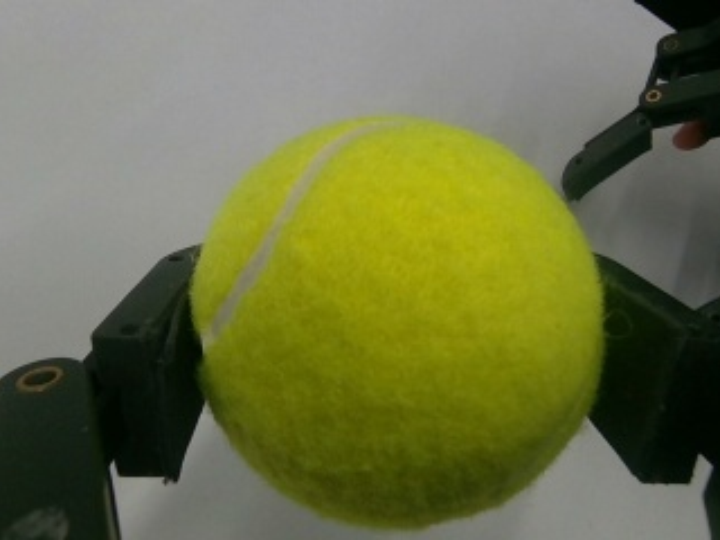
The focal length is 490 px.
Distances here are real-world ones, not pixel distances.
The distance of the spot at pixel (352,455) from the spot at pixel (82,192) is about 0.158 metres.
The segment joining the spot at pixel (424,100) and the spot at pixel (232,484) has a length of 0.195 metres.
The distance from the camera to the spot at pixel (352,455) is 0.063 metres.
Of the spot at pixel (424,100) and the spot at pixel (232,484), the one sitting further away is the spot at pixel (424,100).
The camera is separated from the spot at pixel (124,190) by 0.179 metres.
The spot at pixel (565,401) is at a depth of 0.069 metres.
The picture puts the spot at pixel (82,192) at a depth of 0.173 metres.
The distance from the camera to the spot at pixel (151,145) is 0.189 metres.
